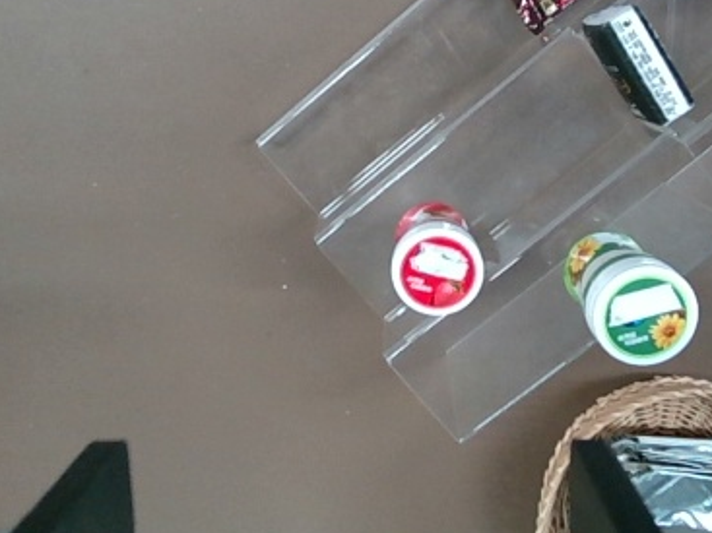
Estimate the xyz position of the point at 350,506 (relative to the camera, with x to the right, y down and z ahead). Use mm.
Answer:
(-4, 203, 685)

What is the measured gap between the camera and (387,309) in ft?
2.014

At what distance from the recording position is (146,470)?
0.683 metres

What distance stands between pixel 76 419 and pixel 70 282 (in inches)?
4.75

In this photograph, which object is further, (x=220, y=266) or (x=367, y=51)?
(x=220, y=266)

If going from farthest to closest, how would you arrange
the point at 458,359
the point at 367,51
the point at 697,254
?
the point at 458,359 > the point at 367,51 > the point at 697,254

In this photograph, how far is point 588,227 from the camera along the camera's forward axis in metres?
0.586

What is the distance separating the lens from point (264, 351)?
64.6 cm

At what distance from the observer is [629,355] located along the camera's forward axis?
14.87 inches

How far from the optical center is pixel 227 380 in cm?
65.7

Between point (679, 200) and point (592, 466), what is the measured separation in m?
0.458

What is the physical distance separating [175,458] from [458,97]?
38.2cm

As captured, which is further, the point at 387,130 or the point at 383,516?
the point at 383,516

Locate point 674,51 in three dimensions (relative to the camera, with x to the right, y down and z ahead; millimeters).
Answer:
(239, -161, 554)

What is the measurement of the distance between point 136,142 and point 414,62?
0.731 ft

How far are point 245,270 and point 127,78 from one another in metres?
0.174

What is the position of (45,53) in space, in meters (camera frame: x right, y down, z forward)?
(-0.233, -0.161, 0.583)

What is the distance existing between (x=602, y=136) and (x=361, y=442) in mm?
321

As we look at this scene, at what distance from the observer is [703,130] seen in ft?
1.622

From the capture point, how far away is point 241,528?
695mm

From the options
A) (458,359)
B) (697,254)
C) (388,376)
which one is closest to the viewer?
(697,254)

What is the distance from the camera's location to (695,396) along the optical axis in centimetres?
61.2

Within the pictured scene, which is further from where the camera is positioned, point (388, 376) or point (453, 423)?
point (388, 376)
